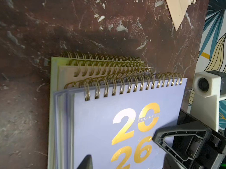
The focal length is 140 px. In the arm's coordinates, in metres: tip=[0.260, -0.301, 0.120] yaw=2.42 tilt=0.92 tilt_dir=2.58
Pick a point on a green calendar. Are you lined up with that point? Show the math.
Green calendar: pixel (52, 65)
Spot straight below the gripper: (79, 127)
Gap right in the image ~ 0.006 m, after correcting for the viewing angle (in raw pixels, the point is left of the landing spot)
Gap up in the image ~ 0.044 m
Image right, in the arm's axes = (cos(yaw), sin(yaw)) = (cos(2.42), sin(2.42)) = (-0.751, 0.661)
Image up, in the arm's axes = (-sin(yaw), cos(yaw)) = (-0.661, -0.751)
Move = gap right * image right + gap up * image up = 0.006 * (-0.751, 0.661) + 0.044 * (-0.661, -0.751) = (-0.034, -0.029) m
Goal = tip + move = (0.260, -0.301) + (-0.034, -0.029) = (0.226, -0.330) m
Length of the move = sqrt((-0.034)**2 + (-0.029)**2) = 0.045 m
Lined up (within 0.02 m)? 0.045 >= 0.02, so no
